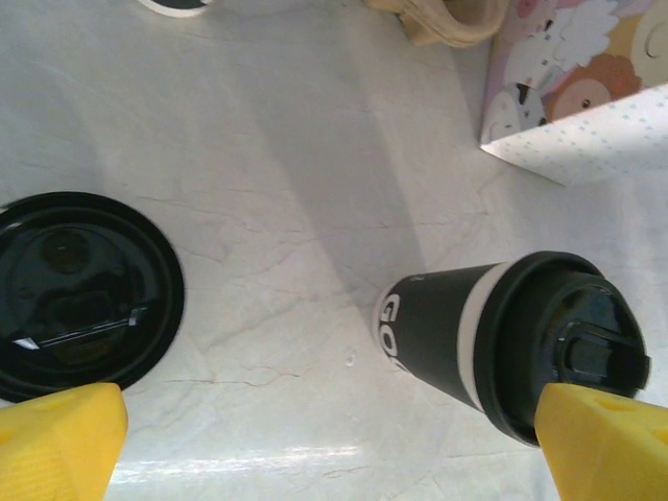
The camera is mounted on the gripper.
Two claims: the loose flat black lid located at <84, 292> is to the left of the cup located at <470, 339>, or the loose flat black lid located at <84, 292> is to the right of the cup located at <470, 339>, from the camera's view. Which direction appears in the true claim: left or right?
left
In the camera image, which way does the gripper travel when it goes straight from the cup located at <470, 339> over to the loose flat black lid located at <84, 292>: left or right?
left
